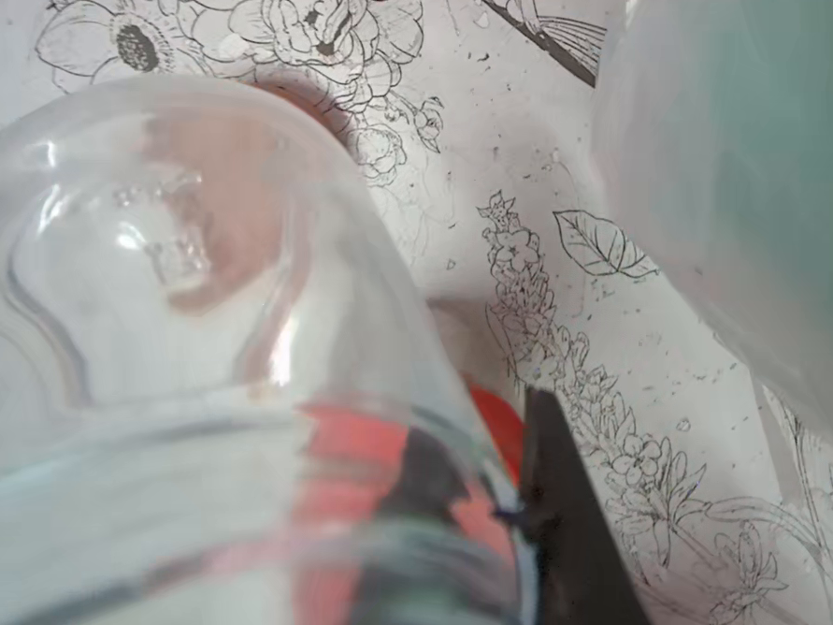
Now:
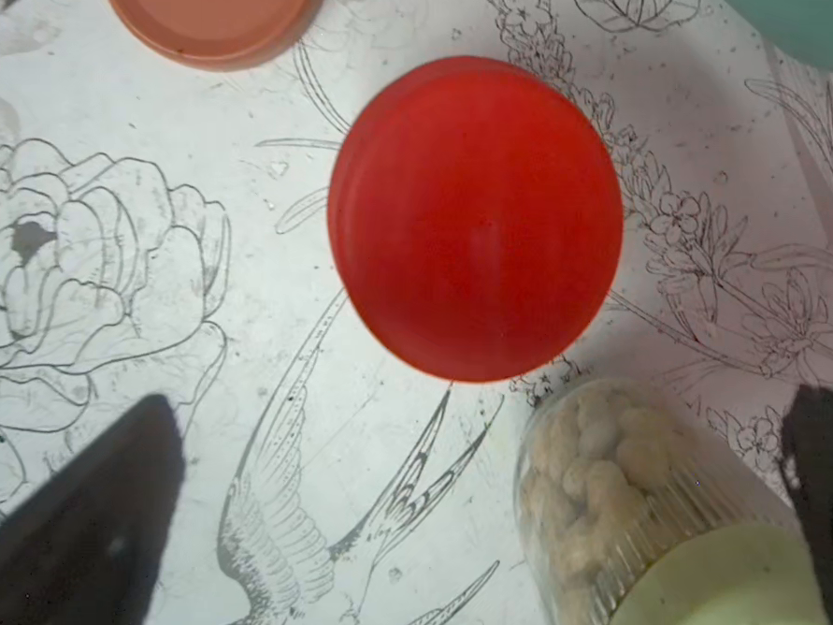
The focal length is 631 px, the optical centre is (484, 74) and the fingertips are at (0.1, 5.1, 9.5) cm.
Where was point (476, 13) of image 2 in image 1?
[471, 247]
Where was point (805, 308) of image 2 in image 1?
[755, 562]
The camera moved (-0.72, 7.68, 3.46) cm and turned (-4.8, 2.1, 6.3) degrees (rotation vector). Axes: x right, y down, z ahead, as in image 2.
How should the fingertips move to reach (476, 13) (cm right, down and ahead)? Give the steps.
Match in image 1: (471, 247)
Lens distortion: small, but non-square pixels can throw off triangulation
Depth by eye ≈ 27.3 cm
Right of the camera ≈ -0.3 cm
Down from the camera ≈ -2.4 cm
From the fingertips = (right, down, depth) − fingertips = (-0.3, -2.4, 27.3) − (0.1, 5.1, 9.5) = (-0.4, -7.5, 17.8) cm
Would the fingertips close on that exact spot? no
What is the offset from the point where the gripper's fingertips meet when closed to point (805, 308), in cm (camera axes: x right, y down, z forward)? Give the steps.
Match in image 1: (755, 562)
Lens distortion: small, but non-square pixels can throw off triangulation
Depth by eye ≈ 28.8 cm
Right of the camera ≈ 14.7 cm
Down from the camera ≈ 10.0 cm
From the fingertips = (right, down, depth) − fingertips = (14.7, 10.0, 28.8) − (0.1, 5.1, 9.5) = (14.6, 4.9, 19.3) cm
Would the fingertips close on that exact spot? no
